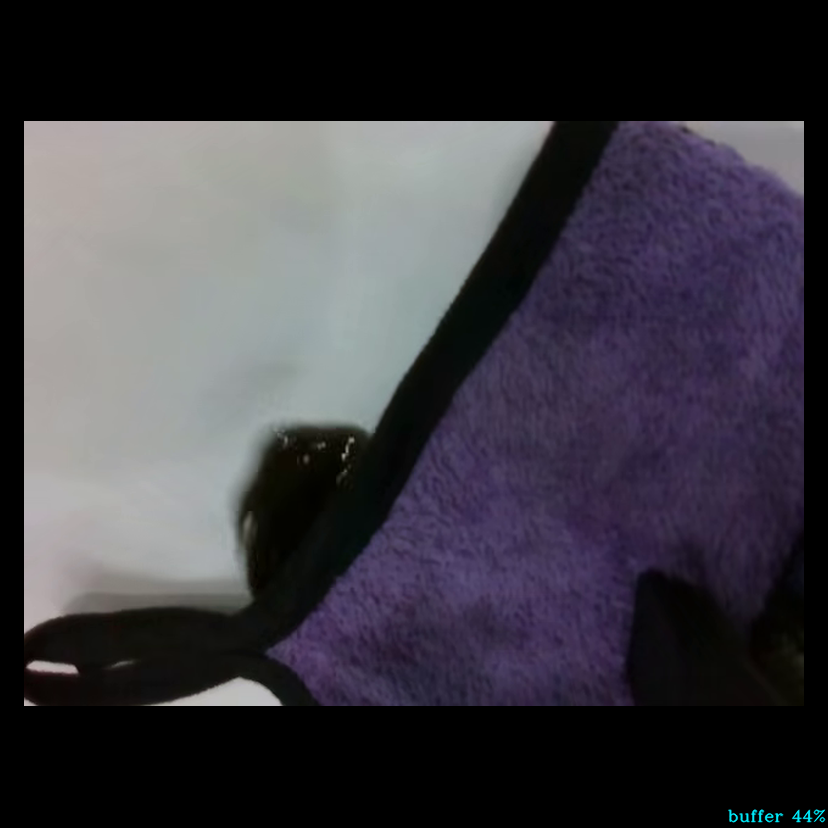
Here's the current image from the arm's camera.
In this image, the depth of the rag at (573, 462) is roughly 13.5 centimetres.
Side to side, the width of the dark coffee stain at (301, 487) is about 1.4 centimetres.
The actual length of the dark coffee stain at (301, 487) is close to 3.2 centimetres.
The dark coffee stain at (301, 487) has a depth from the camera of 13.5 centimetres.
